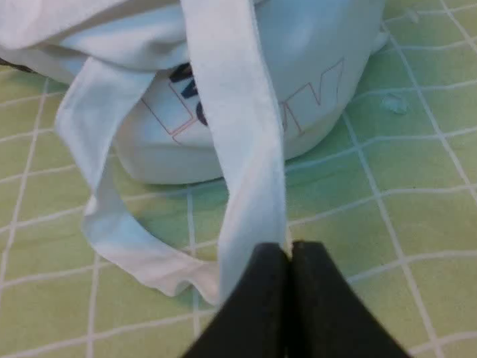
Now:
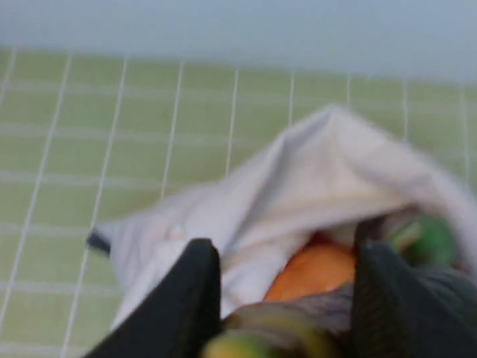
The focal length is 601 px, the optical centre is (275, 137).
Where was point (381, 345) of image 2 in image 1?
on the gripper
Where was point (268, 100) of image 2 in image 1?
out of view
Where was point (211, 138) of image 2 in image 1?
hidden
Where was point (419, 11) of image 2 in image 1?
out of view
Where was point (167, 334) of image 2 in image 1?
on the gripper
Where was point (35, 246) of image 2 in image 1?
out of view
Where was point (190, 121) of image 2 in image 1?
hidden
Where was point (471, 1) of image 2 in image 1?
out of view
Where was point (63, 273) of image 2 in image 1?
out of view
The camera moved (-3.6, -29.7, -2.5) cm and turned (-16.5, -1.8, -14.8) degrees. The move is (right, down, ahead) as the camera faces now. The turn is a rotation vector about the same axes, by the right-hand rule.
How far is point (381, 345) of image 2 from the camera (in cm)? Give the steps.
Same point in image 1: it moves with the camera, so can't triangulate
Depth ≈ 9.3 cm
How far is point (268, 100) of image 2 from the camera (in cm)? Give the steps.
Same point in image 1: out of view, so can't triangulate
Depth ≈ 52.6 cm
